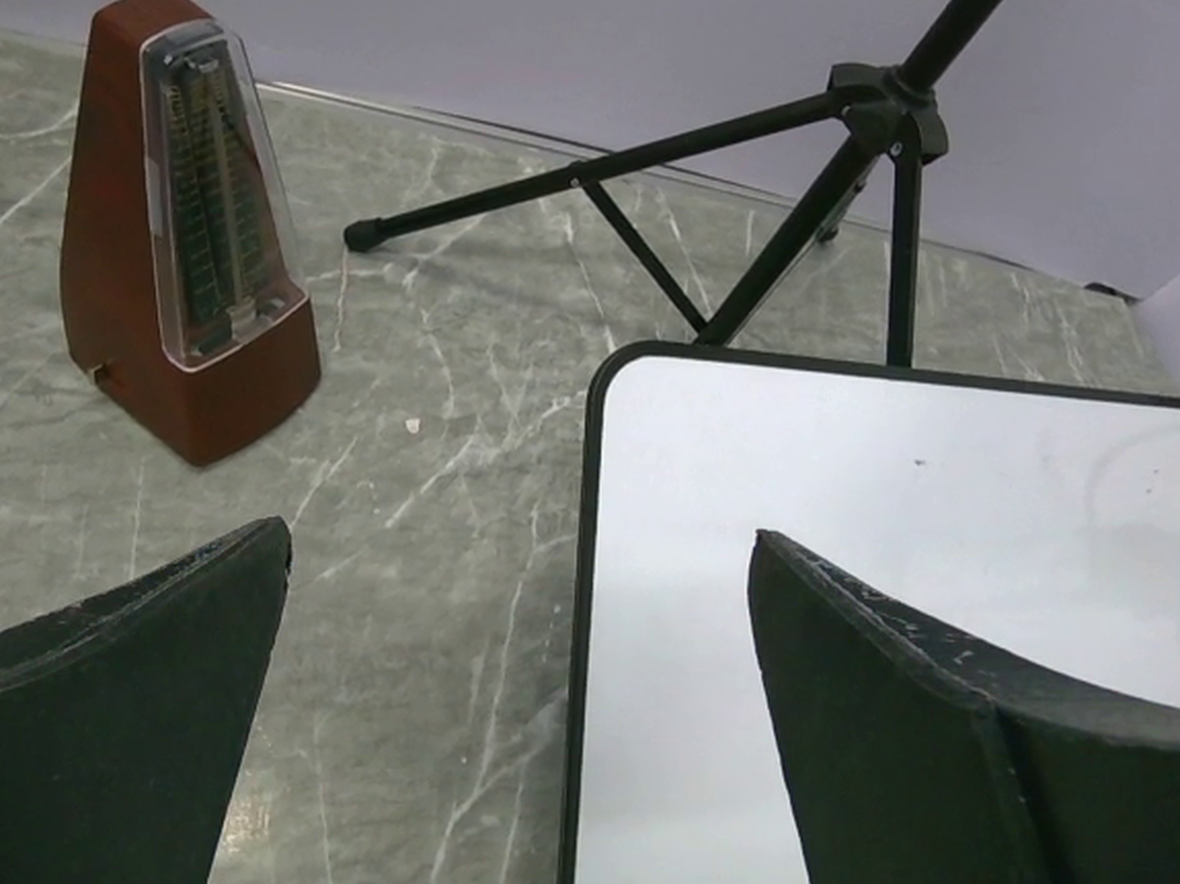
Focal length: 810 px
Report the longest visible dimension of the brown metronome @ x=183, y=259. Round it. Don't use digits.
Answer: twenty-one centimetres
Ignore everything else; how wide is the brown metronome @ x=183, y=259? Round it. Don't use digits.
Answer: ten centimetres
